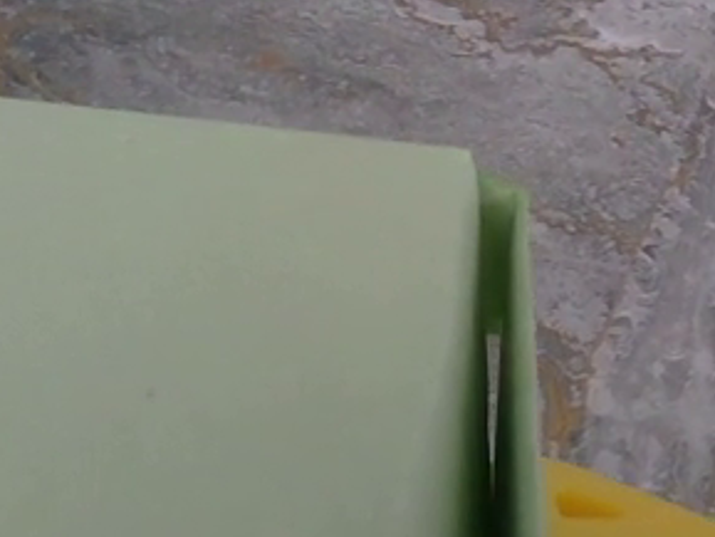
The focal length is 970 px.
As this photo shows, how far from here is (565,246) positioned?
0.264 m

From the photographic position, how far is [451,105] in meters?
0.276

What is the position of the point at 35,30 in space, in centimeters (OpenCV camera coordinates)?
(-9.2, -6.9, 28.2)

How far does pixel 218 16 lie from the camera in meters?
0.284

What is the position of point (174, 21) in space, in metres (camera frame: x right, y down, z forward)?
(-0.053, -0.073, 0.283)

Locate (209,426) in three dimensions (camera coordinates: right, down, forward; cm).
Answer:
(-1.2, 1.2, 8.1)

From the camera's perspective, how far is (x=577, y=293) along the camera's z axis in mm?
261

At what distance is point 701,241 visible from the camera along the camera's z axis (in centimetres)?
26.4

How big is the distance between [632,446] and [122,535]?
7.87 inches

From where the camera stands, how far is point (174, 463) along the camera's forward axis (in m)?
0.078

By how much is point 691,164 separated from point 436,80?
0.078 m

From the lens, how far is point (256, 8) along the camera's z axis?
0.933ft

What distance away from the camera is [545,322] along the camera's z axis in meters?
0.258

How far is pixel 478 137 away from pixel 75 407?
0.674 feet

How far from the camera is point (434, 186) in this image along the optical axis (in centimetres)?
11.5
